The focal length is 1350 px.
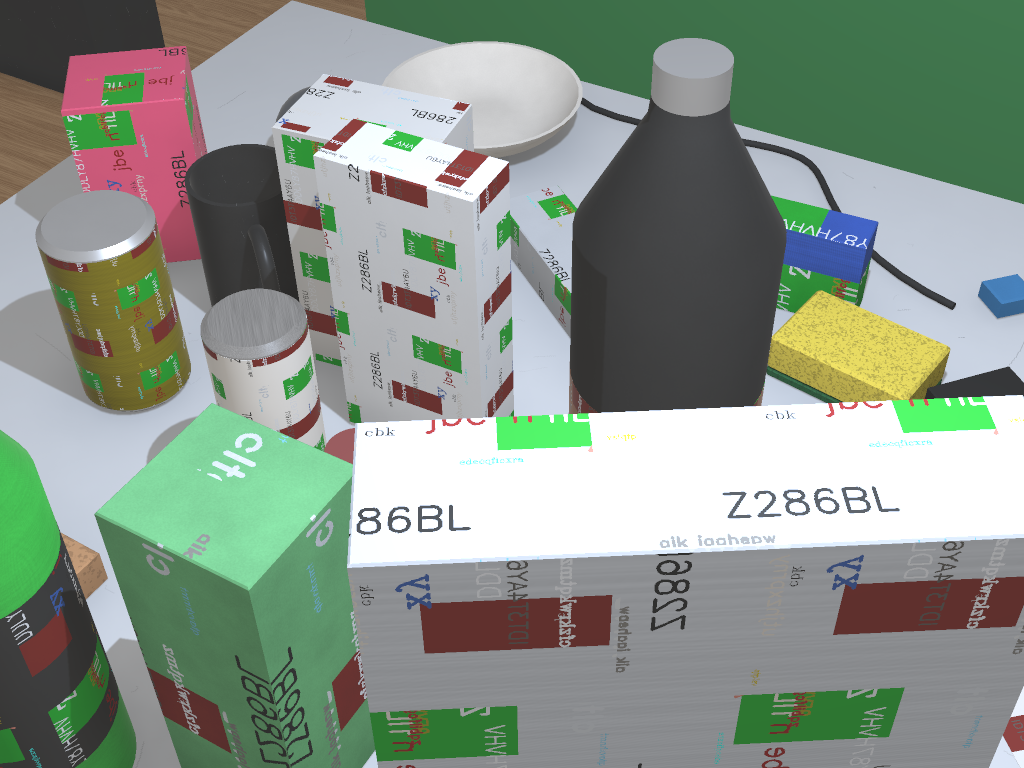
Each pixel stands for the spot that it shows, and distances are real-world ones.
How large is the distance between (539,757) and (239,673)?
0.501 ft

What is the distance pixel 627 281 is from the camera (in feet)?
1.735

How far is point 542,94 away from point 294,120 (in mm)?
356

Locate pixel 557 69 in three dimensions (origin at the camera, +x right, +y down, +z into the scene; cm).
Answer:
(3.5, -24.5, 104.8)

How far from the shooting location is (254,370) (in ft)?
2.165

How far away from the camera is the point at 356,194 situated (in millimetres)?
678

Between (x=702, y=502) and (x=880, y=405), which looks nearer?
(x=702, y=502)

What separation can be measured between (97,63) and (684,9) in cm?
50.7

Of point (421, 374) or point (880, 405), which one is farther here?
point (421, 374)

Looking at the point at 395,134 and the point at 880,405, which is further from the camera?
the point at 395,134

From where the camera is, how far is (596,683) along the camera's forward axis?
0.410 m

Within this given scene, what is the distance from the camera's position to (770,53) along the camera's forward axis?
112.6 centimetres

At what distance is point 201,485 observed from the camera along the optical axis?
1.713 feet

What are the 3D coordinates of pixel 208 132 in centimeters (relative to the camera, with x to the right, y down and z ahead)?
(-23.5, -19.5, 104.1)

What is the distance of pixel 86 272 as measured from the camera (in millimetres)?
737

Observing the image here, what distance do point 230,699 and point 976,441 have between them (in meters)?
0.320

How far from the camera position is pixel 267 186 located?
33.91 inches
